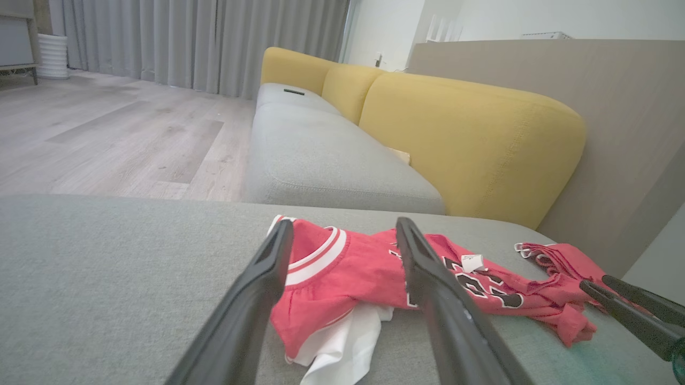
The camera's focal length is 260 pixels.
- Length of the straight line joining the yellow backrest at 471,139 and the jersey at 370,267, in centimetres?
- 70.6 centimetres
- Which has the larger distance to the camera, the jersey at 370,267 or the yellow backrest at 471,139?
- the yellow backrest
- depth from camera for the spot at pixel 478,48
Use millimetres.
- 1207 millimetres
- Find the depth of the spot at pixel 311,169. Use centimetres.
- 68.0 centimetres
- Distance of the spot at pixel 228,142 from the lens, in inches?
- 69.4 inches
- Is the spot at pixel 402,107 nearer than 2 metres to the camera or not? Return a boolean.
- true
